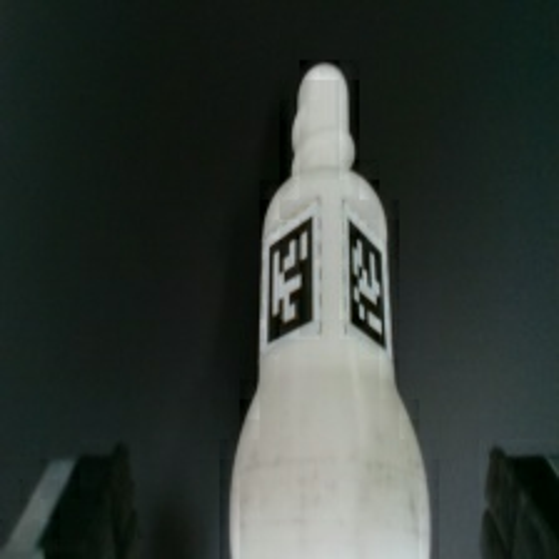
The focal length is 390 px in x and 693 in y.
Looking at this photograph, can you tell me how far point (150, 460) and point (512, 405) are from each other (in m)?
0.15

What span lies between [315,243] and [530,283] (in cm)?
11.5

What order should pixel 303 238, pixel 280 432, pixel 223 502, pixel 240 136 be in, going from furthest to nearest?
pixel 240 136 > pixel 223 502 > pixel 303 238 > pixel 280 432

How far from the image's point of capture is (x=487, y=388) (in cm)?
16.9

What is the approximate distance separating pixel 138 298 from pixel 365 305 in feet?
0.30

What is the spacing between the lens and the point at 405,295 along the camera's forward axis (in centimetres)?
17.1

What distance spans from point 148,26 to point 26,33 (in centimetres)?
5.1

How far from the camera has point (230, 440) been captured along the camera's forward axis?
15.5 cm

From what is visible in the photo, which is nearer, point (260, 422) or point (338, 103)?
point (260, 422)

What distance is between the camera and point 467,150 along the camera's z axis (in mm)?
185

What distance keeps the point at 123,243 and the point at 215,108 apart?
51 mm

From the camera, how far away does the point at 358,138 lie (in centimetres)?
18.0

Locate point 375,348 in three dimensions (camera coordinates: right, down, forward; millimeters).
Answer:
(28, 13, 121)

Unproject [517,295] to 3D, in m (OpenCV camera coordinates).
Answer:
(0.105, 0.005, 0.177)

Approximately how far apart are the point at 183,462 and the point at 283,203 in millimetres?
68

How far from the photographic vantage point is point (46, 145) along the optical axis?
16.3cm

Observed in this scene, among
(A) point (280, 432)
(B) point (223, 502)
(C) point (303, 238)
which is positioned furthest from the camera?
(B) point (223, 502)

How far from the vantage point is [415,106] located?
18.5cm

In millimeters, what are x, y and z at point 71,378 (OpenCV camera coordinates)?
(-81, 22, 152)

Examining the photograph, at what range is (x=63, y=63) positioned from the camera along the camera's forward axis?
0.555 feet

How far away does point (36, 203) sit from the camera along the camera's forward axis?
0.16 m

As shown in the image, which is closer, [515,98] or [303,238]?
[303,238]

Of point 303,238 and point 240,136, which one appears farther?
point 240,136
